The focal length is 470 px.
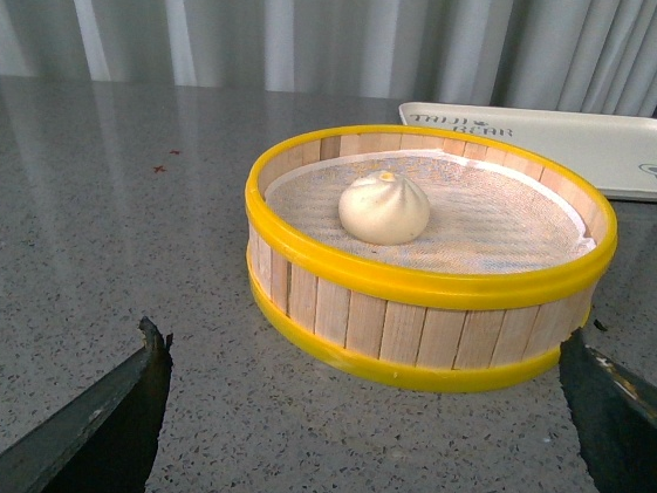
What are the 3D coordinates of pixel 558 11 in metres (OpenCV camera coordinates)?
(0.323, -0.331, 0.666)

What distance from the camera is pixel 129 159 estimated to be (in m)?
0.469

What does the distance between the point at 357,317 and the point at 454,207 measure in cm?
16.5

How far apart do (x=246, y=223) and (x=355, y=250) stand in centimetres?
11.5

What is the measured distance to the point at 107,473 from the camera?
73mm

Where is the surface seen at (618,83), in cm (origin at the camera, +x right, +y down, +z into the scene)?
(44.0, -24.7, 71.7)

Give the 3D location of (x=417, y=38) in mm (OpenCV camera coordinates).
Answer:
(134, -314, 712)

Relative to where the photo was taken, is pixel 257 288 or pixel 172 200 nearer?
pixel 257 288

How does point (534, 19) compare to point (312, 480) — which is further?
point (534, 19)

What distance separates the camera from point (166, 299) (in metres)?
0.283

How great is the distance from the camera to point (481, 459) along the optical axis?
0.201 metres

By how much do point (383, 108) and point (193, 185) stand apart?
0.376 meters

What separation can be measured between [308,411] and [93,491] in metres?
0.156

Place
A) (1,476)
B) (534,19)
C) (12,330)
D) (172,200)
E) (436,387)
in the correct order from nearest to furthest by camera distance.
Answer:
(1,476)
(436,387)
(12,330)
(172,200)
(534,19)

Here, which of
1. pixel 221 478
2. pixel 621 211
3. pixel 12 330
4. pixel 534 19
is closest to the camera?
pixel 221 478

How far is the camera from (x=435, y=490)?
187 mm

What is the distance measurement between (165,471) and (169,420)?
0.025 meters

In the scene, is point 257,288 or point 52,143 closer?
point 257,288

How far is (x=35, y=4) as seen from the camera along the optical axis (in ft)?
2.347

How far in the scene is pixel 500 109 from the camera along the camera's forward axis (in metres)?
0.693

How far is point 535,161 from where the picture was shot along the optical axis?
0.345 metres

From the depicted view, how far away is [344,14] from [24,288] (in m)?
0.608

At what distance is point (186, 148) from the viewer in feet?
1.661
